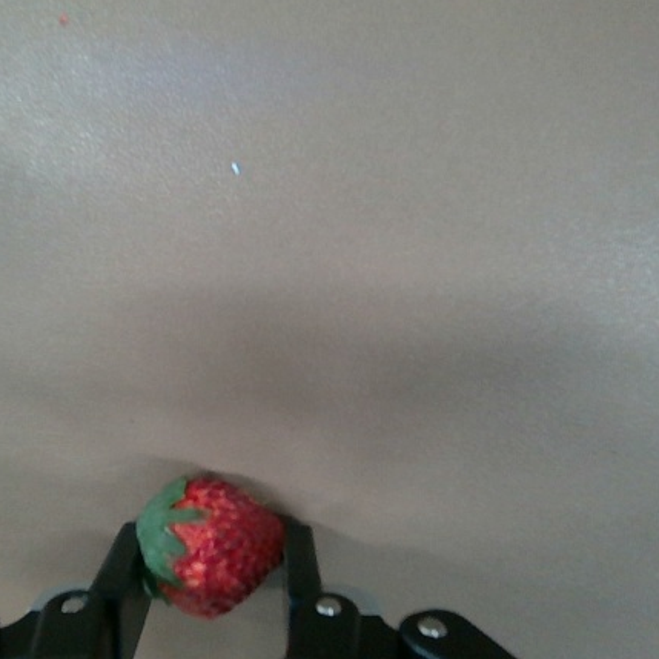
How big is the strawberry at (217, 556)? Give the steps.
Physical size ≈ 3.3 cm
Opposite edges: (146, 505), (257, 585)
Size in the image = √((257 - 146)² + (585 - 505)²) = 137 px
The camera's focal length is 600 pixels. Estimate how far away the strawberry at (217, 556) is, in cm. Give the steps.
Depth = focal length · physical size / size in the image = 600 · 3.3 / 137 = 14.5 cm
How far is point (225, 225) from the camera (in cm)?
14.5
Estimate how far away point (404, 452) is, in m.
0.154
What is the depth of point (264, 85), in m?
0.139
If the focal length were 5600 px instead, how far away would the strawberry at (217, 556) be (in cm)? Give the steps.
Depth = focal length · physical size / size in the image = 5600 · 3.3 / 137 = 134.9 cm
